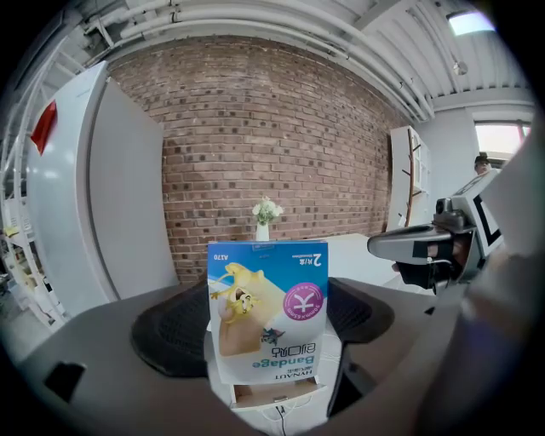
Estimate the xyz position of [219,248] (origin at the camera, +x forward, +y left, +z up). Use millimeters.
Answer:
(78, 33, -20)

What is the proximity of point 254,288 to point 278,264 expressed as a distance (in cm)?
2.2

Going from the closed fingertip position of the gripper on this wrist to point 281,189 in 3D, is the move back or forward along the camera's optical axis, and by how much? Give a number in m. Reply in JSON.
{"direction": "forward", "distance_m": 0.751}

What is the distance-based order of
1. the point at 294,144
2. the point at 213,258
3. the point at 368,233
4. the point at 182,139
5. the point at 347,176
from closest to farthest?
the point at 213,258 < the point at 182,139 < the point at 294,144 < the point at 347,176 < the point at 368,233

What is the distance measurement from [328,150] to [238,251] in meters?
1.094

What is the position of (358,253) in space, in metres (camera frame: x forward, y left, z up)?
(0.713, -0.567, -0.230)

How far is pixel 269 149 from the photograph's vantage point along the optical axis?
785 millimetres

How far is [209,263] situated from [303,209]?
35.87 inches

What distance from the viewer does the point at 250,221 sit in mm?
851

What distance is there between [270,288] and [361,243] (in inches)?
41.67

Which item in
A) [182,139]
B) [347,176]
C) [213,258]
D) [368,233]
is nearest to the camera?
[213,258]

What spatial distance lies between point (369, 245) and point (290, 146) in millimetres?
851

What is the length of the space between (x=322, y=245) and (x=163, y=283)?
2.758ft

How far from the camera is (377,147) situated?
40.94 inches

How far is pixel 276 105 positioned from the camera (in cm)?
72.6

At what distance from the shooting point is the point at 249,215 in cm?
84.0

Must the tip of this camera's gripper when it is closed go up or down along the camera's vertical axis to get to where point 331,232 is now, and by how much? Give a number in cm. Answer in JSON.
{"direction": "down", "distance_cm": 7.3}

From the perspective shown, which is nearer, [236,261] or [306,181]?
[236,261]

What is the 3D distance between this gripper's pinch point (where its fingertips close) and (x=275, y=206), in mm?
575

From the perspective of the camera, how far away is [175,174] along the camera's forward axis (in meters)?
0.666

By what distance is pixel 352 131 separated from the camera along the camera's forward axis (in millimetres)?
922

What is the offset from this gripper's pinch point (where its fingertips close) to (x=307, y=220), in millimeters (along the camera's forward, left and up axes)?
(855, -280, 27)

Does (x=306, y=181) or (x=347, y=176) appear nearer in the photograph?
(x=306, y=181)

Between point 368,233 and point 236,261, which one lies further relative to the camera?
point 368,233

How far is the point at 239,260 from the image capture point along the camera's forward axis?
0.251 feet

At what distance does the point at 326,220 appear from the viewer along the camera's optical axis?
1011 mm

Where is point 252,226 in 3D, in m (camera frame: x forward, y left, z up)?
(0.861, 0.122, -0.063)
